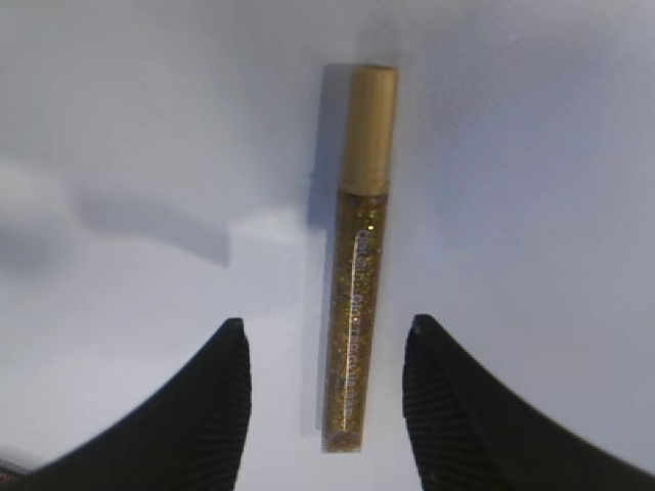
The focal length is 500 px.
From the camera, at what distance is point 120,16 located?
125 millimetres

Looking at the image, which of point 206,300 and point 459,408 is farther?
point 206,300

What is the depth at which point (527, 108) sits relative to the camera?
0.448 feet

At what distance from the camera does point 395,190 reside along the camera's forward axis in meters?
0.145

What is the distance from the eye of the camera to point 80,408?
17.6cm

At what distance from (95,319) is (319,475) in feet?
0.333

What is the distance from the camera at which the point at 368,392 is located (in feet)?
0.581

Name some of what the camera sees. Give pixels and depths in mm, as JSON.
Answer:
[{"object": "gold glue pen", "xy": [353, 261], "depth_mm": 143}]

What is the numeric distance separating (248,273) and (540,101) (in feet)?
0.319

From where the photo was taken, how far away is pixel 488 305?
0.534 ft

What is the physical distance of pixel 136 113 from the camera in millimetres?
134

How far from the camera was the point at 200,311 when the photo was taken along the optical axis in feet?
0.529

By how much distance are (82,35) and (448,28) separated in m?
0.092

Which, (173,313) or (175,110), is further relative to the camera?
(173,313)

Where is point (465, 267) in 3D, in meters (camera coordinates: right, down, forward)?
(0.042, 0.013, 0.157)

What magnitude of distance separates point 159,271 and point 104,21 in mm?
71

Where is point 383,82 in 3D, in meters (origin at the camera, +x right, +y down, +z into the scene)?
(0.013, -0.036, 0.125)

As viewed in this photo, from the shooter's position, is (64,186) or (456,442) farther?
(64,186)
